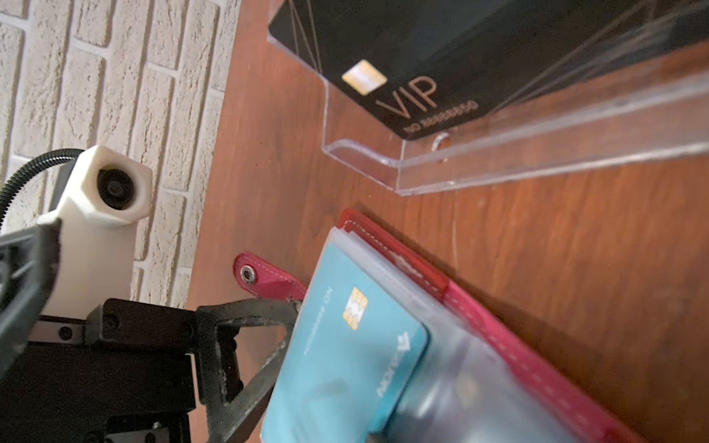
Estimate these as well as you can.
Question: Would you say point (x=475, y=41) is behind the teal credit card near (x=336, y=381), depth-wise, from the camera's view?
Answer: No

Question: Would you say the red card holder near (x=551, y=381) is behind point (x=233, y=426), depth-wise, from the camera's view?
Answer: No

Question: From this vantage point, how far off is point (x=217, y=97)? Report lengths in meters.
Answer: About 0.541 m

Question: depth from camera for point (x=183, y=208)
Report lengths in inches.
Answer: About 20.7 in

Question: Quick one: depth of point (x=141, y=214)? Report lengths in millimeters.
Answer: About 172 mm

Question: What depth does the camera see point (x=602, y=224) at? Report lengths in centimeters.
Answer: About 7.3 cm

